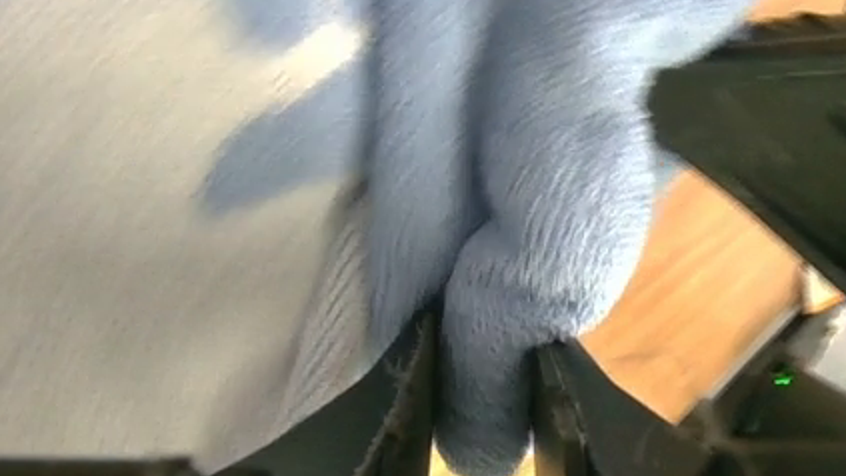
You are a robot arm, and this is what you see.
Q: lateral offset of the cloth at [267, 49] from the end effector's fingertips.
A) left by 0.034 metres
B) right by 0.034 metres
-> A
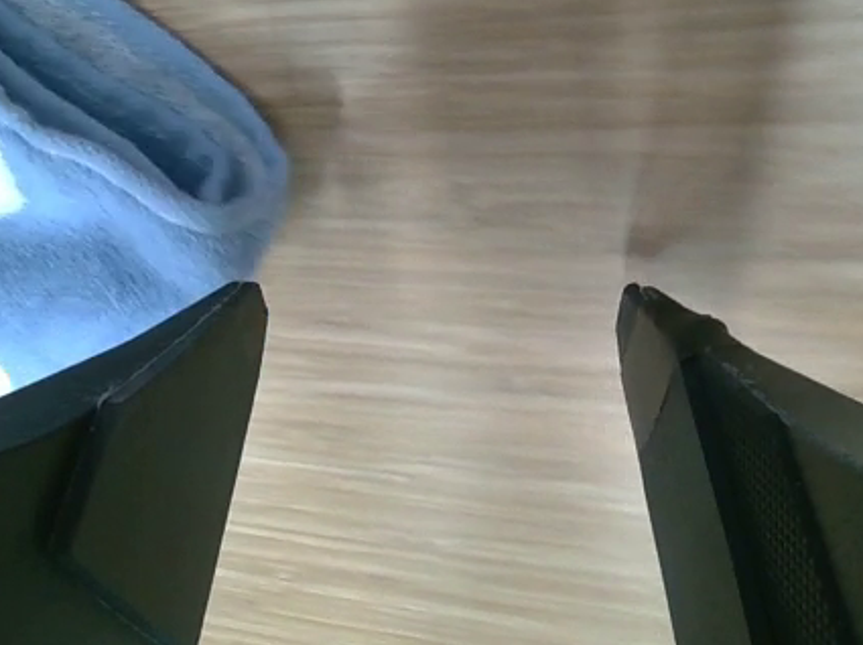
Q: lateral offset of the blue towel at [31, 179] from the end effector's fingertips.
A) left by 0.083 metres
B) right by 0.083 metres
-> A
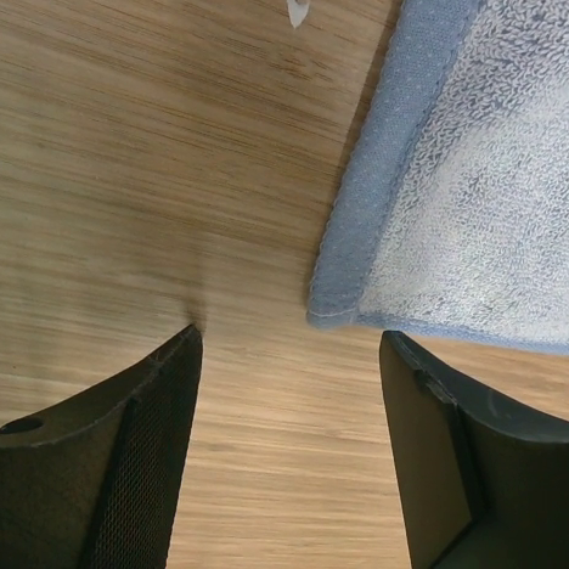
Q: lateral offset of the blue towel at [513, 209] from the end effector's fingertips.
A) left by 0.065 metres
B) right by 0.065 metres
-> B
